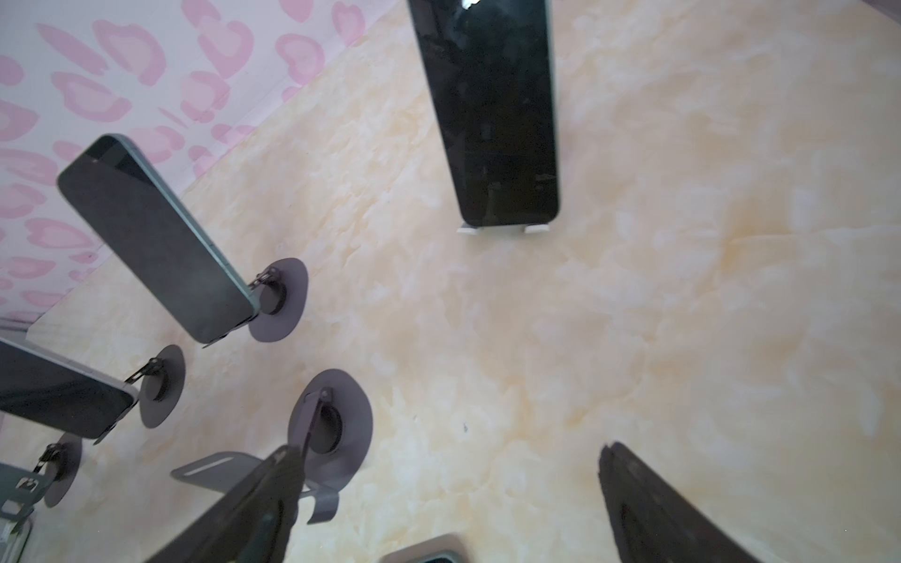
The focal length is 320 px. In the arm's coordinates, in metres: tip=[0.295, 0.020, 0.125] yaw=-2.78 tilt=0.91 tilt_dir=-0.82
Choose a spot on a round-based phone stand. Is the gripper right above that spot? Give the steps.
Round-based phone stand: at (279, 294)
Going straight down, the gripper lands at: (527, 432)
Offset right in the image ≈ -0.234 m
Offset up in the image ≈ 0.114 m
Image right, in the arm's axes = (cos(yaw), sin(yaw)) = (cos(-2.78), sin(-2.78)) = (-0.935, -0.354)
Image up, in the arm's axes = (-sin(yaw), cos(yaw)) = (0.354, -0.935)
Move = offset right × image right + offset up × image up = -0.234 × (-0.935, -0.354) + 0.114 × (0.354, -0.935) = (0.259, -0.024) m
Target = tip + move = (0.295, 0.020) + (0.259, -0.024) = (0.554, -0.004) m
Length of the move = √(0.259² + (-0.024)²) = 0.260 m
Lined up (within 0.02 m)? 0.260 ≥ 0.02, so no
